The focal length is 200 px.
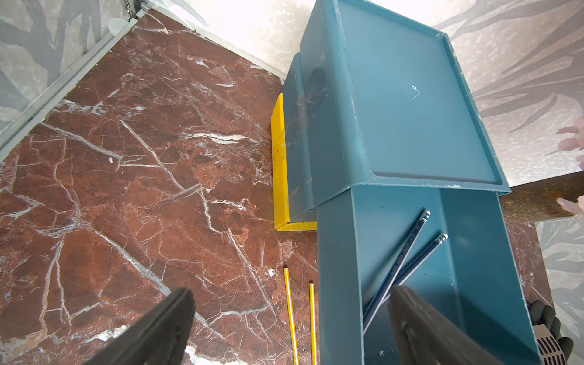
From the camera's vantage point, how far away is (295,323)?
309 mm

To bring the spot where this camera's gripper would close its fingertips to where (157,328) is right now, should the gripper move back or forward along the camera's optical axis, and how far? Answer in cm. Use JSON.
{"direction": "back", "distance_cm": 2.3}

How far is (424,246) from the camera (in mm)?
241

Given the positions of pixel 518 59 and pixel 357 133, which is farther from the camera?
pixel 518 59

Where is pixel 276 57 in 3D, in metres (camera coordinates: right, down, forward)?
(-0.033, -0.261, 0.462)

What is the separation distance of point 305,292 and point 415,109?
11.13 inches

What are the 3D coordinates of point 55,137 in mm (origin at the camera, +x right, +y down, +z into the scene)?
(-326, -57, 283)

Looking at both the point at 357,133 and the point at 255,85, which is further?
the point at 255,85

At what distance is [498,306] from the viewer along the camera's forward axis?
20.5cm

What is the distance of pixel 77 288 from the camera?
0.243m

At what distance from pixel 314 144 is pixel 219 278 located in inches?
8.85

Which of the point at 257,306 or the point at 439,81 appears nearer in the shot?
the point at 439,81

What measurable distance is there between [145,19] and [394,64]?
457 mm

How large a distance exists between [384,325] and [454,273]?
0.391ft

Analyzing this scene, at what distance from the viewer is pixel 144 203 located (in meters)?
0.293

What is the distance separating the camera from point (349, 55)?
0.628 feet

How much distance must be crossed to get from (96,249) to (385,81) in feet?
1.264

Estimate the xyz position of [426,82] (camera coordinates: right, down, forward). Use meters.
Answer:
(0.149, -0.101, 0.223)

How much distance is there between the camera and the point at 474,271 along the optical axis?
0.745 feet

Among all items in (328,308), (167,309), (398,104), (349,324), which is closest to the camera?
(167,309)

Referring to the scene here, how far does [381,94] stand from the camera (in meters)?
0.190

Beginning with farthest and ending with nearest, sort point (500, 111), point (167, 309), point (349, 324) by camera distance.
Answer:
point (500, 111)
point (349, 324)
point (167, 309)

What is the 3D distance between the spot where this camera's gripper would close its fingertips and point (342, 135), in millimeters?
120

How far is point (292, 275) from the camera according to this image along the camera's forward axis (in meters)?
0.330

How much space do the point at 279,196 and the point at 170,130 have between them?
207 millimetres

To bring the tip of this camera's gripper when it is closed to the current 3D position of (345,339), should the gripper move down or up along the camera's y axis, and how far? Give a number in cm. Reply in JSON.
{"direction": "down", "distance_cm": 5.5}

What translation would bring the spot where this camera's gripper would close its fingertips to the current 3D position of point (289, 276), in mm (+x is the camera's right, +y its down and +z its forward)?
(-2, 92, 232)
